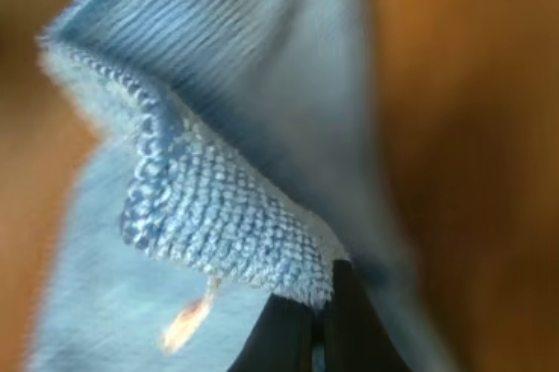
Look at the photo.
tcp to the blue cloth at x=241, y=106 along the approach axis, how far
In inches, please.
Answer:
Close to 3.4 inches.
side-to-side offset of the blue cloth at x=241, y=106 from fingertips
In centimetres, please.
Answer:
I'd say 2.5 centimetres to the left.
